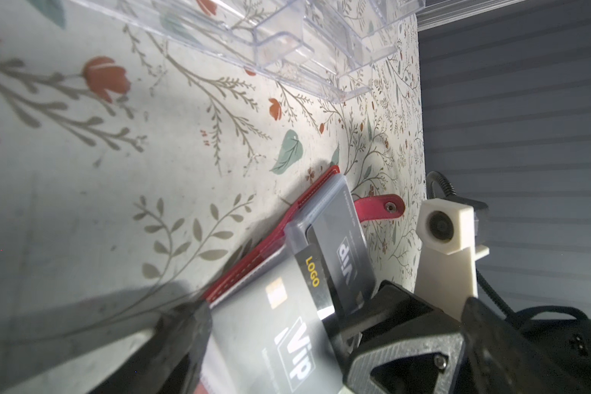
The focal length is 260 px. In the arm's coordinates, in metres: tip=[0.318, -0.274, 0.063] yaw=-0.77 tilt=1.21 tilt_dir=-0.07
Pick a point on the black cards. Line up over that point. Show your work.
Black cards: at (296, 344)
Where the gripper would land: (266, 298)
Offset right in the image ≈ 0.017 m
Offset up in the image ≈ -0.022 m
Image right, in the arm's axes = (cos(yaw), sin(yaw)) = (cos(-0.77), sin(-0.77)) = (0.718, -0.696)
Image up, in the arm's axes = (-sin(yaw), cos(yaw)) = (0.696, 0.718)
Move = offset right × image right + offset up × image up = 0.017 × (0.718, -0.696) + (-0.022) × (0.696, 0.718) = (-0.003, -0.028) m
New position = tip + move = (0.318, -0.274) + (-0.003, -0.028) = (0.315, -0.302) m
Length of the move = √((-0.003)² + (-0.028)²) = 0.028 m
Lined up before the move (within 0.02 m)? 0.028 ≥ 0.02, so no
